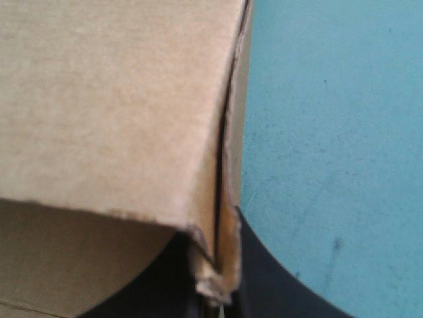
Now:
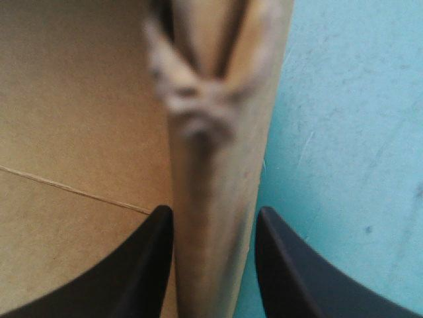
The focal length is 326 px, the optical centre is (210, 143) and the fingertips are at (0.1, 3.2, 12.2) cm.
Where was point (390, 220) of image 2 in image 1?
[314, 267]
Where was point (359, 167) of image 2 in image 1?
[290, 222]
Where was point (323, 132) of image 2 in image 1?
[263, 193]
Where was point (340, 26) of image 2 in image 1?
[276, 119]
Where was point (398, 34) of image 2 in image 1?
[317, 128]
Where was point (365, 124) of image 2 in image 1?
[294, 189]
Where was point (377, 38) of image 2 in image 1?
[303, 129]
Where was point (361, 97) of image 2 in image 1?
[291, 169]
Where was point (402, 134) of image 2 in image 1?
[321, 199]
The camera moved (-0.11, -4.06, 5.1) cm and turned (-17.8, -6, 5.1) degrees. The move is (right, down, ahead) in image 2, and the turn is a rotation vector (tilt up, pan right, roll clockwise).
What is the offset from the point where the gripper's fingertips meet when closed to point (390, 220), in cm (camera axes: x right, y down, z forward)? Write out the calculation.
Same point in image 1: (314, 267)
Lens distortion: small
Corrected for the turn = (314, 267) rotated by (17.8, 6, -5.1) degrees = (352, 152)
Disparity in y = 152 - 220 = -68 px
Pixels from centre = 152 - 143 = 9 px
Depth = (focal length * move down - pixels from centre * move ahead) / disparity = (326 * (-4.06) - 9 * 5.1) / (-68) = (-1323.56 - 45.9) / (-68) = -1369.46 / (-68) = 20.1 cm
Right of the camera ≈ 10.9 cm
Down from the camera ≈ 4.7 cm
From the fingertips = (right, down, depth) - fingertips = (10.9, 4.7, 20.1) - (0.1, 3.2, 12.2) = (10.8, 1.5, 7.9) cm
Between the fingers? no
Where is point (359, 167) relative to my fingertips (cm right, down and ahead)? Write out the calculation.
Same point in image 1: (290, 222)
Lens distortion: small
Corrected for the turn = (290, 222) rotated by (17.8, 6, -5.1) degrees = (328, 111)
Disparity in y = 111 - 167 = -56 px
Pixels from centre = 111 - 143 = -32 px
Depth = (focal length * move down - pixels from centre * move ahead) / disparity = (326 * (-4.06) - (-32) * 5.1) / (-56) = (-1323.56 - (-163.2)) / (-56) = -1160.36 / (-56) = 20.7 cm
Right of the camera = (x - centre x) * depth / focal length = (359 - 210) * 20.7 / 326 = 9.5 cm
Down from the camera = (y - centre y) * depth / focal length = (167 - 143) * 20.7 / 326 = 1.5 cm
From the fingertips = (right, down, depth) - fingertips = (9.5, 1.5, 20.7) - (0.1, 3.2, 12.2) = (9.4, -1.7, 8.5) cm
Between the fingers? no
